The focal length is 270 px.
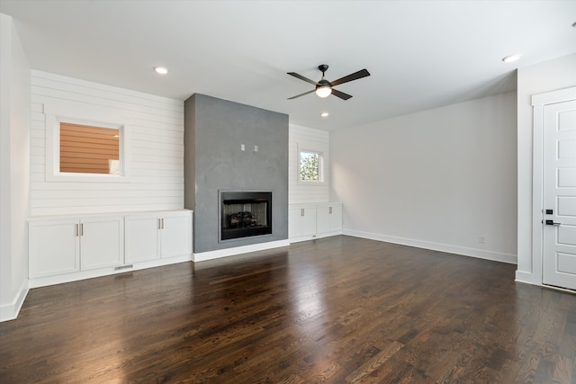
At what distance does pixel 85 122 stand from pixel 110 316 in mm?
3264

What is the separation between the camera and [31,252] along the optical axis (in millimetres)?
3508

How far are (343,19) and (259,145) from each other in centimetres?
331

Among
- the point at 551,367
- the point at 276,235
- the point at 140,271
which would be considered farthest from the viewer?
the point at 276,235

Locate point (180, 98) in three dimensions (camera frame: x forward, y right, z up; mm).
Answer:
(5121, -2056, 1789)

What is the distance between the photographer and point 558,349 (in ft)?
7.29

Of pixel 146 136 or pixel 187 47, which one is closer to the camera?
pixel 187 47

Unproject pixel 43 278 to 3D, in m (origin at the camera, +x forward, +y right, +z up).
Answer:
(3.60, -3.28, -1.16)

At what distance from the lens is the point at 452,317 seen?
9.14 feet

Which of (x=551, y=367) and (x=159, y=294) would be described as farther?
(x=159, y=294)

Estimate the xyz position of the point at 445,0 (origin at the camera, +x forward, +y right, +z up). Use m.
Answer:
(2.43, 1.43, 1.74)

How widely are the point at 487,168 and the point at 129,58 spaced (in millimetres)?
6210

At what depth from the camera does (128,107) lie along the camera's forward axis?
4.68m

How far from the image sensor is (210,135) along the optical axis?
5.02m

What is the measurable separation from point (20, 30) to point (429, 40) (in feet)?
14.9

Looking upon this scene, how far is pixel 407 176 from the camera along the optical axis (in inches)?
246

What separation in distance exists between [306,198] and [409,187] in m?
2.67

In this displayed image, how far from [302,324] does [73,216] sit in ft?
11.6

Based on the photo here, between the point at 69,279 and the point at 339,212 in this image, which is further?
the point at 339,212

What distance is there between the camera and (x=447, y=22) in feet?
9.00

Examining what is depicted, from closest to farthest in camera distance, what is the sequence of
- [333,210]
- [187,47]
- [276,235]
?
[187,47]
[276,235]
[333,210]

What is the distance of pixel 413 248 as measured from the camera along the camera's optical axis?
5887 mm

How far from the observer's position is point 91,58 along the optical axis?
3.55 m
